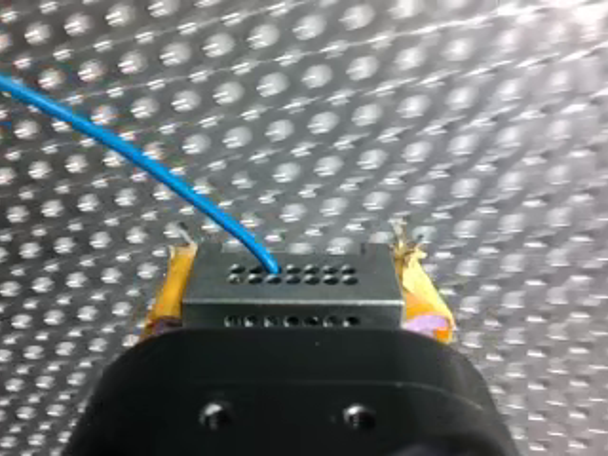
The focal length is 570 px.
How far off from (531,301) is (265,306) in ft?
0.68

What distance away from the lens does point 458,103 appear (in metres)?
0.25

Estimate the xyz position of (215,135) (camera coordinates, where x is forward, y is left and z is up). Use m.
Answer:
(0.266, 0.041, 0.043)

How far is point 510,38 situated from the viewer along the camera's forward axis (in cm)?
24.0

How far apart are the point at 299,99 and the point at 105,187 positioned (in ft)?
0.34

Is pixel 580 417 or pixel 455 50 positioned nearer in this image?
pixel 455 50

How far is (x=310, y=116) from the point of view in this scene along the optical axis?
259mm

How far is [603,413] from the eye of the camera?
0.30 metres

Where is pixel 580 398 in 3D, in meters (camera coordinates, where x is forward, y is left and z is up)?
(0.294, -0.141, -0.087)

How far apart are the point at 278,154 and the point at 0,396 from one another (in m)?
0.22

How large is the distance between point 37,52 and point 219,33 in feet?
0.29

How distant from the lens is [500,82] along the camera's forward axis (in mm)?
246

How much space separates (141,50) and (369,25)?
0.10m

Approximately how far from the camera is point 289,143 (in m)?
0.27

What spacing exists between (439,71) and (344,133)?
4.8 centimetres

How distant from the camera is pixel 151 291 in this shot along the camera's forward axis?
298 millimetres

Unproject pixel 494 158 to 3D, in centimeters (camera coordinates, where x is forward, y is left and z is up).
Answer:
(25.8, -8.5, 3.1)

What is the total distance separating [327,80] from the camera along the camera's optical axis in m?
0.25

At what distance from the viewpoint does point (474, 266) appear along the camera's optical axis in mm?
276
